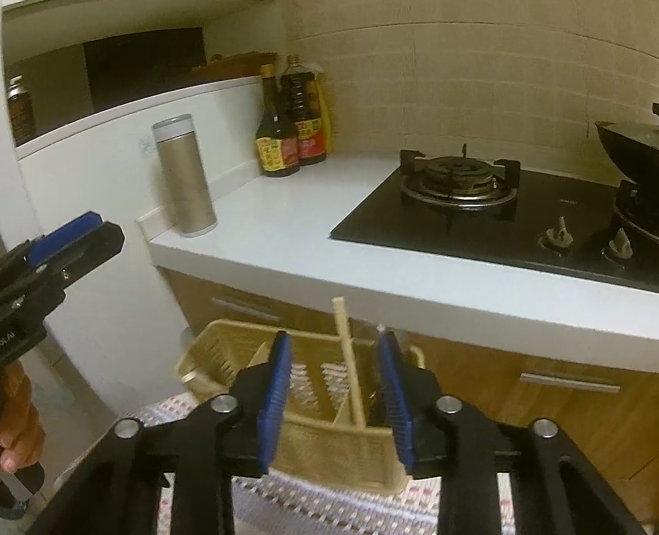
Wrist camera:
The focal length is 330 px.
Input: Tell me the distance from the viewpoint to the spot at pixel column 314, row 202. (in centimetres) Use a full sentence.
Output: Along the camera's viewing axis, the spot at pixel column 314, row 202 is 57 cm out.
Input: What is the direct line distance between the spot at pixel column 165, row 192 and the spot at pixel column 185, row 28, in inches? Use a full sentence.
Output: distance from the spot at pixel column 165, row 192 to the spot at pixel column 185, row 28 is roughly 27 in
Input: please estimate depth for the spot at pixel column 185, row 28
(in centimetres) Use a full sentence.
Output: The distance between the lens and the spot at pixel column 185, row 28 is 78 cm.
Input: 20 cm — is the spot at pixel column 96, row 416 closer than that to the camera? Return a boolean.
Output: False
